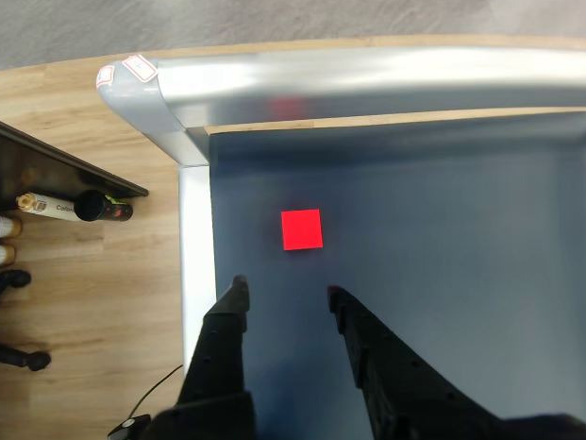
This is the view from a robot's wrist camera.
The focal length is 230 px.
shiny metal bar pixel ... (369, 78)
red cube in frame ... True
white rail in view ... True
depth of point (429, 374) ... 7 centimetres
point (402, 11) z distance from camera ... 111 centimetres
